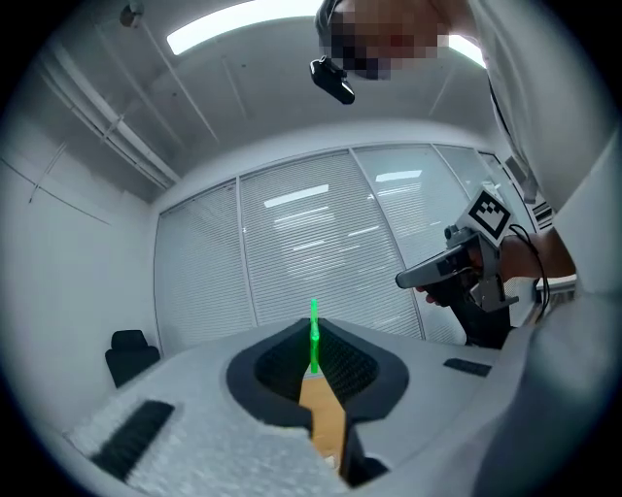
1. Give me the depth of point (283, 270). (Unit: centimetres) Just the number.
97.5
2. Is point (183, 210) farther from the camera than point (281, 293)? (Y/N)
Y.
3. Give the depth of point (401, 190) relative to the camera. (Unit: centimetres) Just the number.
106.5
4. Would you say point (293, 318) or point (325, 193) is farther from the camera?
point (325, 193)
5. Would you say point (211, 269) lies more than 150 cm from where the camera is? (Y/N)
N.
